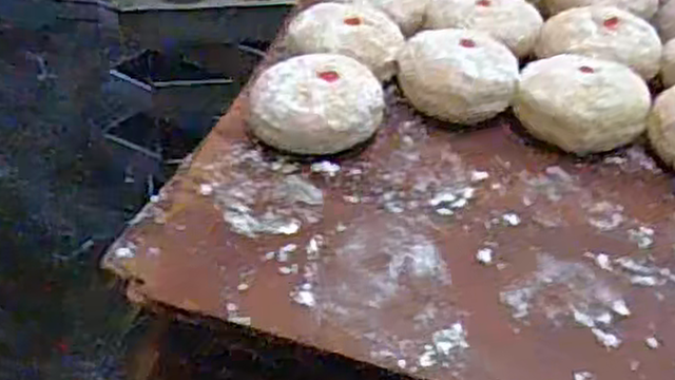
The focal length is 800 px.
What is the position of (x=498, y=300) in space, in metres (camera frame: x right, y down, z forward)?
(0.089, 0.061, 0.447)

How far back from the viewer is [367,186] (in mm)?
518

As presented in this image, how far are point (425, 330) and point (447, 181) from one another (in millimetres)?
134

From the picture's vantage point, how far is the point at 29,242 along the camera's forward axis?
4.758ft

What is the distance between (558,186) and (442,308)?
14.7 cm

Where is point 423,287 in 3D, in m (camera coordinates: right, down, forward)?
(0.048, 0.055, 0.448)

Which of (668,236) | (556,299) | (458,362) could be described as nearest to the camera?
(458,362)

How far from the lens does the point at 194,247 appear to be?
0.460m

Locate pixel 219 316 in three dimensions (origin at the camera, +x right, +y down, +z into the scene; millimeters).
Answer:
(-63, 67, 422)

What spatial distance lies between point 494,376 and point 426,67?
9.56 inches

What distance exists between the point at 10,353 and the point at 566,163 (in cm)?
117.0

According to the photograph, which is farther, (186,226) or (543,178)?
(543,178)

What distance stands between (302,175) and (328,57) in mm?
89

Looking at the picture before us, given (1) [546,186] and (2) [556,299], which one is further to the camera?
(1) [546,186]

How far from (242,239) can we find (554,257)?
7.26 inches

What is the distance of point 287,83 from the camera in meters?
0.535

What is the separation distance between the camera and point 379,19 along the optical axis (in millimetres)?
620

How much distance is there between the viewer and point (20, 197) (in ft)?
4.818

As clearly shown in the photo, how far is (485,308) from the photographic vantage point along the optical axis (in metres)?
0.440

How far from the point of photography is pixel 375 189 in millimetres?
515

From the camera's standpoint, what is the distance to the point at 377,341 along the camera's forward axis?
41.5cm

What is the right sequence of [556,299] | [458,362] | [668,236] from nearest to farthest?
[458,362], [556,299], [668,236]

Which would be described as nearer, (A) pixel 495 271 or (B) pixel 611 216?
(A) pixel 495 271
